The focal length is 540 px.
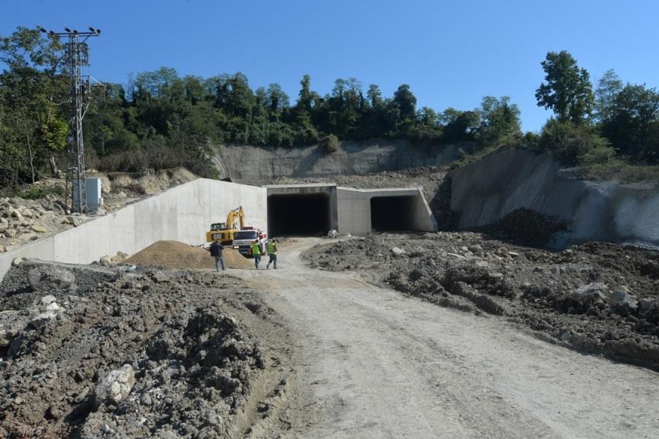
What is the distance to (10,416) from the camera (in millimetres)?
8896

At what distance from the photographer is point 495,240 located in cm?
2703

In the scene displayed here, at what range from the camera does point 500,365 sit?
8.23 metres

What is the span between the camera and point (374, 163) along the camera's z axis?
65075mm

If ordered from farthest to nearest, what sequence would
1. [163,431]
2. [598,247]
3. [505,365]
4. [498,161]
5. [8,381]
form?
1. [498,161]
2. [598,247]
3. [8,381]
4. [505,365]
5. [163,431]

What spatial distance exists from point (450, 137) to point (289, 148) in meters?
19.4

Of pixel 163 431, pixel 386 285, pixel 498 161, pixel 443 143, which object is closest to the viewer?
pixel 163 431

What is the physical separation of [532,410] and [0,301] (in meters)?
14.4

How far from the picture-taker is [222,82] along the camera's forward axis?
7215cm

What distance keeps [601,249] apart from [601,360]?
43.9 feet

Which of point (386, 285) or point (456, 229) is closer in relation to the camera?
point (386, 285)

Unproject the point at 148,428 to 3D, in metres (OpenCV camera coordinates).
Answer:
(-2.26, 2.62, 6.82)

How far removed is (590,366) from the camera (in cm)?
822

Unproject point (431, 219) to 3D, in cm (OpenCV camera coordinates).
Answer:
(731, 0, 3850)

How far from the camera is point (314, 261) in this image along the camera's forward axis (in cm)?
2387

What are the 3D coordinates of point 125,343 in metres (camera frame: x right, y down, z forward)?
(-3.96, 2.41, 10.60)

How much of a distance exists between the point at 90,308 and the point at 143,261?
9.91 metres

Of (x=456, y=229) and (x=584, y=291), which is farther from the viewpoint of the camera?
(x=456, y=229)

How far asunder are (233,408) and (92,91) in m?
23.6

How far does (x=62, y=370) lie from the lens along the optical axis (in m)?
10.1

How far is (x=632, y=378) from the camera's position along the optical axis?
7.60 m

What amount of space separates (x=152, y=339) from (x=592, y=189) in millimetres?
21639

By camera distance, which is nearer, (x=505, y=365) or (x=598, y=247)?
(x=505, y=365)
